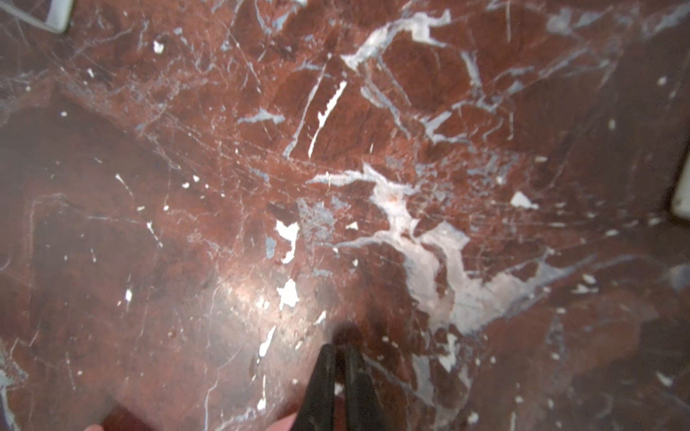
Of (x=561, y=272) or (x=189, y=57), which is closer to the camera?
(x=561, y=272)

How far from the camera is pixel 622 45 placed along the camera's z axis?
0.082m

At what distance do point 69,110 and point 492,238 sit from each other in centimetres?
21.1

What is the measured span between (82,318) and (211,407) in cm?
8.3

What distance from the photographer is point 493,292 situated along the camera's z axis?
0.289 feet

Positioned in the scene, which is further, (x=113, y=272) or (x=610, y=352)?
(x=113, y=272)

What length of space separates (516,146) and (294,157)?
0.085 meters

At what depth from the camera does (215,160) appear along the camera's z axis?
11.1 cm

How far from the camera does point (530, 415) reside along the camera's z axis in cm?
8.5

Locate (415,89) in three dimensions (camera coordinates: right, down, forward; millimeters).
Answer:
(31, -46, 94)

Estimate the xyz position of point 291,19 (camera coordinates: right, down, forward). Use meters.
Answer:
(-0.019, -0.080, 0.105)

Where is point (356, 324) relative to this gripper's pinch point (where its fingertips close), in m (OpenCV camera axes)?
(0.009, -0.010, 0.003)

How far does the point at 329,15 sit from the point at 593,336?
0.148 meters

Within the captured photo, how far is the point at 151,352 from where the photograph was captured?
116 millimetres

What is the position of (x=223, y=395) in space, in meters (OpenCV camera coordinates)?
(-0.050, 0.074, 0.108)

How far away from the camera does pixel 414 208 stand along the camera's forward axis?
0.094m

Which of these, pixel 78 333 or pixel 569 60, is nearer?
pixel 569 60

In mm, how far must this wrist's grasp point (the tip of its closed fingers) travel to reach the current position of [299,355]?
17

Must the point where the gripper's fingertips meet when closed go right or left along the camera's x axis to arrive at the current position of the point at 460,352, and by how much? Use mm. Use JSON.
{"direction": "right", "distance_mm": 47}

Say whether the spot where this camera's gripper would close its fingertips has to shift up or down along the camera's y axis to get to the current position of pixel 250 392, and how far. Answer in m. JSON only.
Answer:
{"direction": "down", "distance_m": 0.021}

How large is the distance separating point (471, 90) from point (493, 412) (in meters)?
0.110

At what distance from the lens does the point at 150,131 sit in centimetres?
11.8

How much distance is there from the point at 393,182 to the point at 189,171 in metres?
0.093

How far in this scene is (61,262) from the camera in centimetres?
12.8

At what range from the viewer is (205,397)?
4.33 inches
